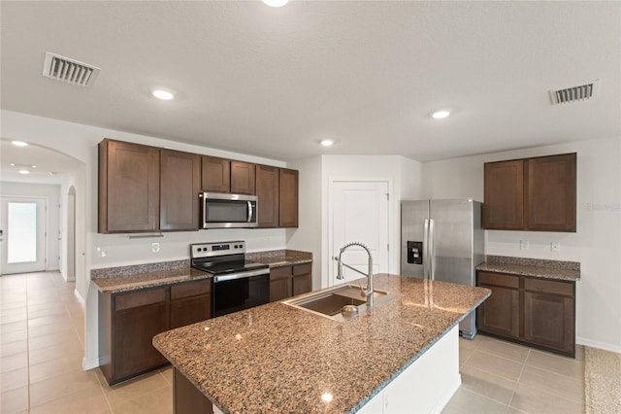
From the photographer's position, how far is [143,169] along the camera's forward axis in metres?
2.94

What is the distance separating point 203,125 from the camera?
2883mm

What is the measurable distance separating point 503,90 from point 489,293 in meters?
1.50

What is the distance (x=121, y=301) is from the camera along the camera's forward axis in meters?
2.59

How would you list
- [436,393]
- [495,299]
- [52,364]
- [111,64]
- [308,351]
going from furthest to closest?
1. [495,299]
2. [52,364]
3. [436,393]
4. [111,64]
5. [308,351]

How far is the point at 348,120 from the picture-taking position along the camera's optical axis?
2.69 metres

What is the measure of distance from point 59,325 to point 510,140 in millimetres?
6214

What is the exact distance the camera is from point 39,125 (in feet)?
8.68

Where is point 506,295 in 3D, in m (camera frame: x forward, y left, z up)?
(3.46, -2.32, -1.05)

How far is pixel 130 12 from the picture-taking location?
1.28 metres

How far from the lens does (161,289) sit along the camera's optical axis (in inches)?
110

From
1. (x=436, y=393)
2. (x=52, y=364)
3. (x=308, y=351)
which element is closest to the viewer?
(x=308, y=351)

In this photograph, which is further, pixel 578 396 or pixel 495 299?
pixel 495 299

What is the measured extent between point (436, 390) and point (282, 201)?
2906mm

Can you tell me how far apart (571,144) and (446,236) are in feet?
5.85

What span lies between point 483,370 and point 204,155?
12.1ft

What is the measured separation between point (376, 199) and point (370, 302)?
94.4 inches

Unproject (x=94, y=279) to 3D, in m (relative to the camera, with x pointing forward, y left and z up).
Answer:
(2.88, 2.11, -0.71)

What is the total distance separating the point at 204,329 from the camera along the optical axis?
62.6 inches

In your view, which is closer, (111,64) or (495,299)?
(111,64)

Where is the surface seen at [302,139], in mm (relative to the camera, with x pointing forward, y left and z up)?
(3359, 94, 771)

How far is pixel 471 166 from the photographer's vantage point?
427 cm

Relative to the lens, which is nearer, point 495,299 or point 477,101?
point 477,101
